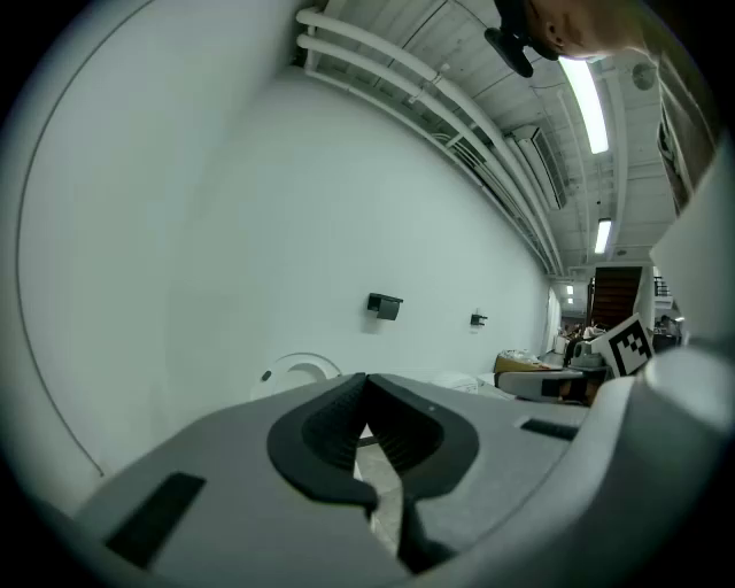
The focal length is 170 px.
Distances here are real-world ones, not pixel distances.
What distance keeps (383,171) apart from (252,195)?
0.859 m

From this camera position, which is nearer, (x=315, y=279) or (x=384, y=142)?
(x=315, y=279)

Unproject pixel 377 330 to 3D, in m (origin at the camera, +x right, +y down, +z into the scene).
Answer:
(0.057, 0.246, 1.074)

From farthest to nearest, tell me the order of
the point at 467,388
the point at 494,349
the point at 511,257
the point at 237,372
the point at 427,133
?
the point at 511,257
the point at 494,349
the point at 427,133
the point at 467,388
the point at 237,372

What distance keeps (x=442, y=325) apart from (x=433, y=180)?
4.186 ft

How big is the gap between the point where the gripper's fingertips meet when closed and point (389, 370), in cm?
114.0

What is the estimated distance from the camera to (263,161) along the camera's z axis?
28.32 inches

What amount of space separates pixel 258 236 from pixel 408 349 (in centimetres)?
116.9

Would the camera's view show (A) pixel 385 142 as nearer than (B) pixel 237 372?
No

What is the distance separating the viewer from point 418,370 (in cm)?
125.5

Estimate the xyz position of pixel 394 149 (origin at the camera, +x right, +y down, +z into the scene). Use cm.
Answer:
(20.6, -110.9, 112.8)

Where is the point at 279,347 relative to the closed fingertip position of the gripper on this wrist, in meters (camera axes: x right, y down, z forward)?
(-0.460, 0.234, 0.697)

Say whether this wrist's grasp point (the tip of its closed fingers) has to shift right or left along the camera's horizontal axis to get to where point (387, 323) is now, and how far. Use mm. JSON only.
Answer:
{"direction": "right", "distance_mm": 118}

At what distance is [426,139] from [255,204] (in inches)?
65.43

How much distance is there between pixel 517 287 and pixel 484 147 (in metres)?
2.213

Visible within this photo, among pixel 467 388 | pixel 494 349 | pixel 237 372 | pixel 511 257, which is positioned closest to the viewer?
pixel 237 372

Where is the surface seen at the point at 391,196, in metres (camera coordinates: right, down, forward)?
(0.158, -0.656, 1.111)

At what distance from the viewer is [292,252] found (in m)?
0.828

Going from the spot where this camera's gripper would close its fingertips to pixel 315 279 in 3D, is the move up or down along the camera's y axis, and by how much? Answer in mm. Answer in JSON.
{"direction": "up", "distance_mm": 115}

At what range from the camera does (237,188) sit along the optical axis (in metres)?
0.674

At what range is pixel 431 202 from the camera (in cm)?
131.0

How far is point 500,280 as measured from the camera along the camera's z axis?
1.972 metres

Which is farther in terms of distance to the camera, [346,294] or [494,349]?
[494,349]

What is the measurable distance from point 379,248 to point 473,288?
1175mm

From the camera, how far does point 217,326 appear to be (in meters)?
0.665

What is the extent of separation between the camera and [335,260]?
3.085ft

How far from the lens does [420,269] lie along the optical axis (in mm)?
1246
